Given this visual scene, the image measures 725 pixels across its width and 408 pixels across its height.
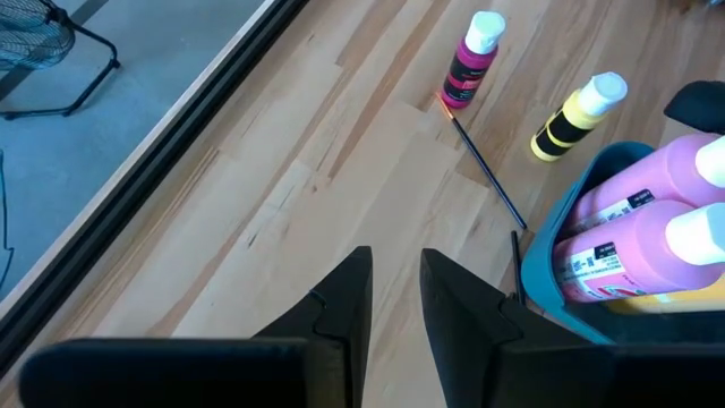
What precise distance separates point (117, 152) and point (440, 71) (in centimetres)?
131.0

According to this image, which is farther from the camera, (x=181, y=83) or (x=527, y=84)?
(x=181, y=83)

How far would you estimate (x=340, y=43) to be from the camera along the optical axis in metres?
0.401

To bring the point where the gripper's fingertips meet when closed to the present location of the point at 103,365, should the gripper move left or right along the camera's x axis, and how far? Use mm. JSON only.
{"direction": "left", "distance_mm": 34}

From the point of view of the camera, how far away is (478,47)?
300mm

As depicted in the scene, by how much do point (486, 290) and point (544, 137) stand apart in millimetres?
310

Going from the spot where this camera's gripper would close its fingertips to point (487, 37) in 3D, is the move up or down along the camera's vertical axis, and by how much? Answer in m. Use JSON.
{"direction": "up", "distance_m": 0.153}

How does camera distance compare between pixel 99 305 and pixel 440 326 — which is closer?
pixel 440 326

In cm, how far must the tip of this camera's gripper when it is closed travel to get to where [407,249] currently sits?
22.4

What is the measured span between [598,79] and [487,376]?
0.291 metres

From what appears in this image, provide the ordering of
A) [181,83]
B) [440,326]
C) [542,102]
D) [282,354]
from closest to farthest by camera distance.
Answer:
1. [282,354]
2. [440,326]
3. [542,102]
4. [181,83]

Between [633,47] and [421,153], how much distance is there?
285mm

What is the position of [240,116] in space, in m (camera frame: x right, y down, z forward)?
(-0.125, -0.091, 0.369)

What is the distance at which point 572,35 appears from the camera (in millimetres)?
415

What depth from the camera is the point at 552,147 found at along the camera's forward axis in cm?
33.9

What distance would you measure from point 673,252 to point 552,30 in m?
0.328

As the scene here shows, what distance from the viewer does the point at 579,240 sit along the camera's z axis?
0.258 meters

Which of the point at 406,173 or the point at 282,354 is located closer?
the point at 282,354

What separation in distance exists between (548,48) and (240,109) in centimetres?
34.3

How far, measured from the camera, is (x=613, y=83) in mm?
272

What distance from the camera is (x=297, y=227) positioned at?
0.334 metres

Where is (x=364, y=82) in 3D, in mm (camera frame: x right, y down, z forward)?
(-1, -131, 386)

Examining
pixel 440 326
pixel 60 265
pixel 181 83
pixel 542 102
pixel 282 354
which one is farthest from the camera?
pixel 181 83

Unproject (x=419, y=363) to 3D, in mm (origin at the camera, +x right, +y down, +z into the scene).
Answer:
(45, 128, 300)

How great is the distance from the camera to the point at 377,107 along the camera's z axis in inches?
14.83

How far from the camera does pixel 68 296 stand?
30.8 cm

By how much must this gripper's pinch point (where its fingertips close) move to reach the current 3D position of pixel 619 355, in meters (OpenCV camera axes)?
(0.014, -0.005, -0.075)
